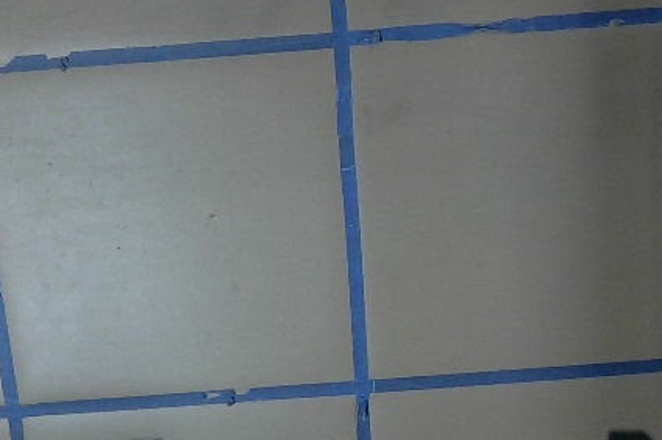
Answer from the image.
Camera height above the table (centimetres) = 47.7
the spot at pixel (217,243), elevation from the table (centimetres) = 0.0
